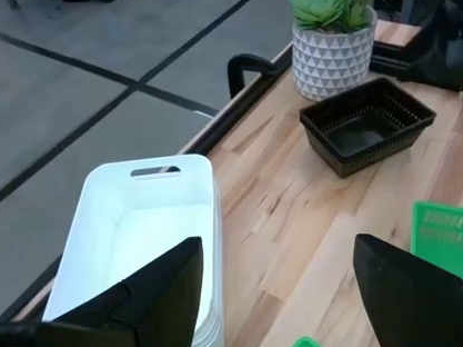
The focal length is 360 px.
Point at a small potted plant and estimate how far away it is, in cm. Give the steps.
Location: (335, 15)
Opposite edges: (293, 42), (373, 42)
Apparent size = 373 - 293 = 80 px
Physical size ≈ 12.5 cm
Depth = focal length * physical size / apparent size = 360 * 12.5 / 80 = 56.2 cm
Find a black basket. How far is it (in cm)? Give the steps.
Location: (370, 120)
Opposite edges: (313, 148), (417, 101)
Apparent size = sqrt((417 - 313)^2 + (148 - 101)^2) = 114 px
Physical size ≈ 16.5 cm
Depth = focal length * physical size / apparent size = 360 * 16.5 / 114 = 52.1 cm
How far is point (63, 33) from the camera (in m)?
2.864
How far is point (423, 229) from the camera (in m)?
0.438
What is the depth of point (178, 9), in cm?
293.2
